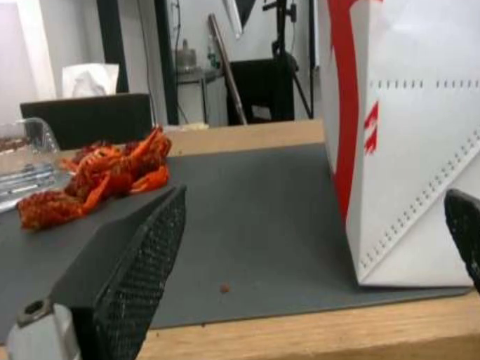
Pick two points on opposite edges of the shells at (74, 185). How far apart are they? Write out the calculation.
Actual span: about 22.4 cm
Edges: (17, 208), (169, 149)
Apparent span = sqrt((169 - 17)^2 + (208 - 149)^2) = 163 px
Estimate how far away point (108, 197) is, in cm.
40.9
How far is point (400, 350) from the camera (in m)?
0.182
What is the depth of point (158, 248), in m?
0.105
